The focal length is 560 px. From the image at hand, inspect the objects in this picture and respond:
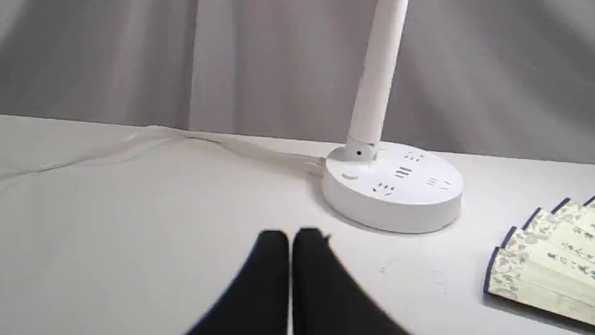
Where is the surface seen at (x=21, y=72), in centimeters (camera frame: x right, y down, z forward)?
(-71.9, -24.7, 143.2)

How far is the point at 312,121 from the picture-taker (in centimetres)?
145.3

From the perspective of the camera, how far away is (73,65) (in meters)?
1.41

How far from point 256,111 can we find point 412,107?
0.40 m

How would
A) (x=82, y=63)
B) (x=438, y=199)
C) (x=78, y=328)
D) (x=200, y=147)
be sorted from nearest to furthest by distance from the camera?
(x=78, y=328)
(x=438, y=199)
(x=200, y=147)
(x=82, y=63)

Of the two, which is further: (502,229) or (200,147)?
(200,147)

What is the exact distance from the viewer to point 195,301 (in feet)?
1.40

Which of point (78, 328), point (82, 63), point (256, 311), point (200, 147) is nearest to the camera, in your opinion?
point (256, 311)

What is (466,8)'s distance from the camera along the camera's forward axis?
1.39 m

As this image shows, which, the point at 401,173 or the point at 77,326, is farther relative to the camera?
the point at 401,173

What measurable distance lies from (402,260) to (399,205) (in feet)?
0.18

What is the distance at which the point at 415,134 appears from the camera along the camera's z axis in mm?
1477

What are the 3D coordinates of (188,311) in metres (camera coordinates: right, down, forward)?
(-0.080, 0.105, 0.416)

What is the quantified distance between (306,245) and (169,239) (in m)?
0.40

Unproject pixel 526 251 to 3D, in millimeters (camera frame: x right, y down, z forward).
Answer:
(207, 76, 520)

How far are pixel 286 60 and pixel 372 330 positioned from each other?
1338 millimetres

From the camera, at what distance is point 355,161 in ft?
1.93

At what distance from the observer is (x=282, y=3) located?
1.33 meters

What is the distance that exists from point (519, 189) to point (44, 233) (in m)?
0.50

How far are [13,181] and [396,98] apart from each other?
1054 mm

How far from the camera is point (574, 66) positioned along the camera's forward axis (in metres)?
1.47

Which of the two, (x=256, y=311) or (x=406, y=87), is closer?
(x=256, y=311)

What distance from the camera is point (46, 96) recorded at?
4.755 ft
